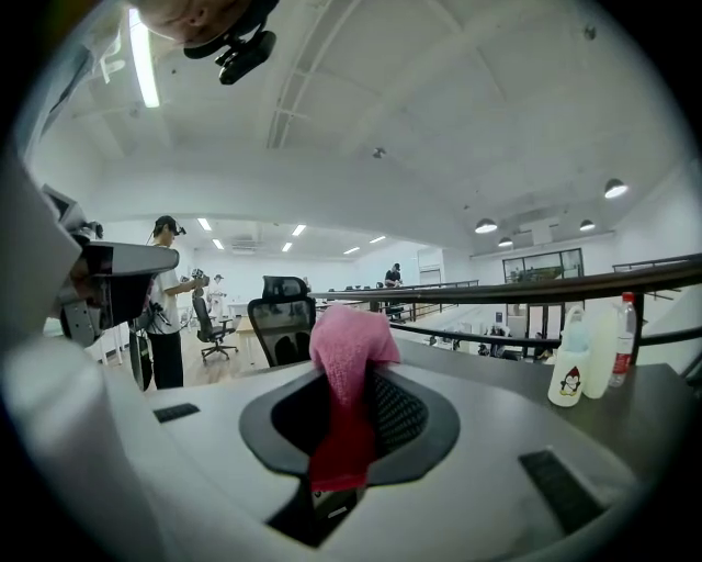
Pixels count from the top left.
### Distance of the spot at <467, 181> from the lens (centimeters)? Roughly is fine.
approximately 328 centimeters

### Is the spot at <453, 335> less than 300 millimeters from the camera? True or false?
false

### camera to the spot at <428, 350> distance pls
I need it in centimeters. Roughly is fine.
approximately 67 centimeters

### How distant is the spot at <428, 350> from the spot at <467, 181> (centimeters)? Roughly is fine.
approximately 451 centimeters

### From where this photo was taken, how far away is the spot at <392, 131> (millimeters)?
approximately 2229 millimeters

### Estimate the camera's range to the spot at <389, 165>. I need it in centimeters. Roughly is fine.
approximately 310 centimeters

